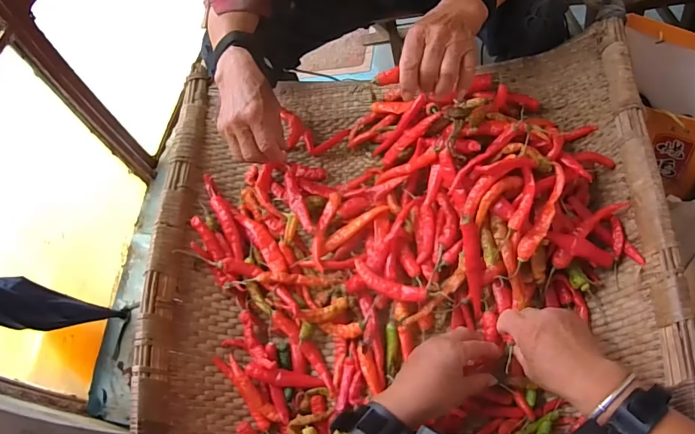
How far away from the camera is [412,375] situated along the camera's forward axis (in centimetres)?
41.1

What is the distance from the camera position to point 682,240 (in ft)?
1.971

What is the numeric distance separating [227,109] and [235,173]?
0.126m

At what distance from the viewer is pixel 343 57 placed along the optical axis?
1.208m

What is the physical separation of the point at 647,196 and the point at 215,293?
520 millimetres

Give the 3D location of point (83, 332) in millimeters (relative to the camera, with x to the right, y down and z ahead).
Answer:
(-614, 264, 922)

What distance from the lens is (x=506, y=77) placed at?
1.940 feet

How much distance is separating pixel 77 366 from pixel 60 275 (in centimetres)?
20.7

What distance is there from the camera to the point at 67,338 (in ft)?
2.883

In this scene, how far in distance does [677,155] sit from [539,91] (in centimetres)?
31.3

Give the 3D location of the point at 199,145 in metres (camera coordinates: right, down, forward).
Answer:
(-0.215, -0.102, 0.640)

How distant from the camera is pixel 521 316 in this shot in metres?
0.405

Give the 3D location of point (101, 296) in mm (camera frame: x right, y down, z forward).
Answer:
(-600, 191, 997)

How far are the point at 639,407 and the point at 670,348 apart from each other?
0.102m

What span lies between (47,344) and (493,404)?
900 millimetres

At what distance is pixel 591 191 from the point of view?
0.500 meters

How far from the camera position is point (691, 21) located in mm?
717

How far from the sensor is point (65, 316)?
82.3 cm
